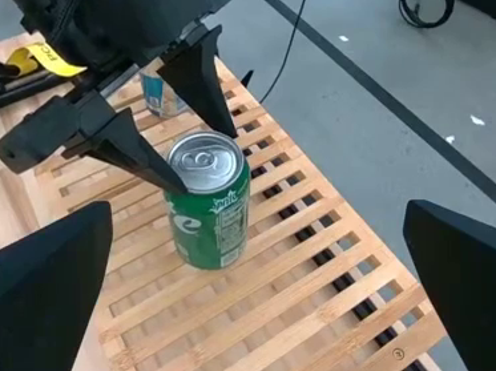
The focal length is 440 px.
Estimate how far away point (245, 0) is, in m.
2.353
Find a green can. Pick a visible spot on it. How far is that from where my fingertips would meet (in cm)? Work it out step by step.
Where the fingertips would meet: pixel (265, 216), depth: about 10.9 cm
Green can: pixel (209, 212), depth: about 30.0 cm
Ahead = object depth - fingertip depth = 30.0 - 10.9 = 19.1 cm
Right of the fingertips: about -2.0 cm
Down from the fingertips: about 2.9 cm
Distance = sqrt(ahead^2 + right^2 + down^2) = sqrt(19.1^2 + (-2.0)^2 + 2.9^2) = 19.4 cm
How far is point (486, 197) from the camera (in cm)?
154.8
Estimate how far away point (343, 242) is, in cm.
40.7
